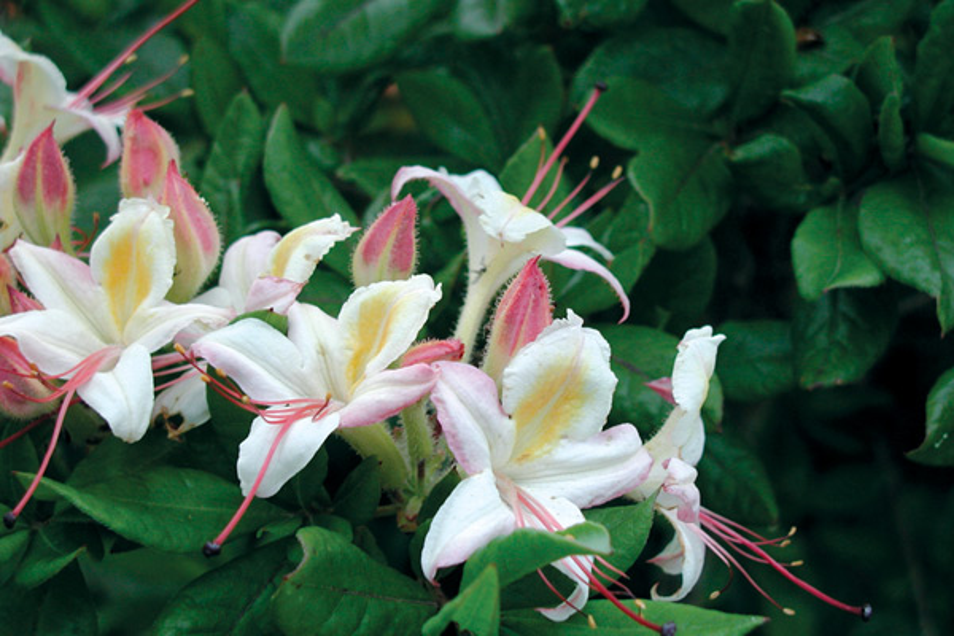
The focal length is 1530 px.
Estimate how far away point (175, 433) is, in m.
0.31
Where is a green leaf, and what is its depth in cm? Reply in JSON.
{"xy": [164, 508], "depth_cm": 30.3}
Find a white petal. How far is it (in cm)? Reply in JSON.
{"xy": [587, 468], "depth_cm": 29.4}
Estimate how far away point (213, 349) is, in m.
0.29
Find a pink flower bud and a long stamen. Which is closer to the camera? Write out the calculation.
Pink flower bud: at (190, 236), depth: about 32.6 cm
Long stamen: at (563, 142), depth: about 36.2 cm
Comparison: 32.6 < 36.2
Closer to the camera: pink flower bud
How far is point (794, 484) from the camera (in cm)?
46.9
